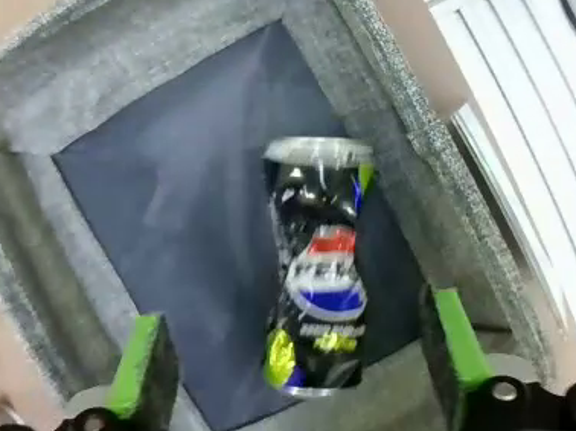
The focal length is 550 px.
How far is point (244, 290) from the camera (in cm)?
31.7
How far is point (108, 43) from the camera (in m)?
0.300
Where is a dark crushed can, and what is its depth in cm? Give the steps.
Pixel: (317, 177)
Opposite edges: (318, 137), (318, 395)
Apparent size = 395 − 137 = 258 px
True size ≈ 13.1 cm
Distance from the camera = focal length × true size ÷ apparent size = 550 × 13.1 ÷ 258 = 27.9 cm
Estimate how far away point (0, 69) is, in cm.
25.8
